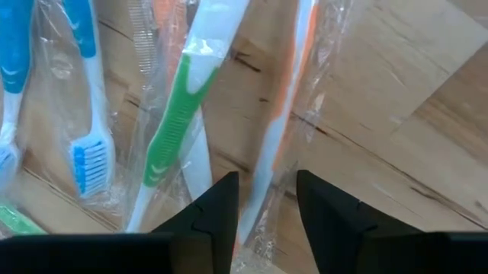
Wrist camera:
Input: To avoid crossing, the arm entering from the image's left edge should take which object, the green-handled toothbrush @ column 179, row 121 or the orange-and-white toothbrush @ column 276, row 130?
(1) the orange-and-white toothbrush
(2) the green-handled toothbrush
Output: (2)
Input: If the orange-and-white toothbrush @ column 276, row 130 and the green-handled toothbrush @ column 179, row 121 traded places, would the green-handled toothbrush @ column 179, row 121 end up to the left or right of the orange-and-white toothbrush @ column 276, row 130?
(1) left
(2) right
Output: (2)
